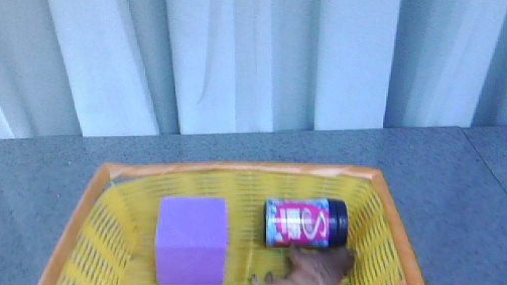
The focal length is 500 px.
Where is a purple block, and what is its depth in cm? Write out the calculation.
Position in the image: (193, 224)
Opposite edges: (155, 242), (227, 242)
Size in the image = 227 - 155 = 72 px
Actual size ≈ 6.0 cm
Depth = focal length × actual size / size in the image = 500 × 6.0 / 72 = 41.7 cm
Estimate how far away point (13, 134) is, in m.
0.660
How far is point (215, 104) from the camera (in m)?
0.649
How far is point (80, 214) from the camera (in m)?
0.442
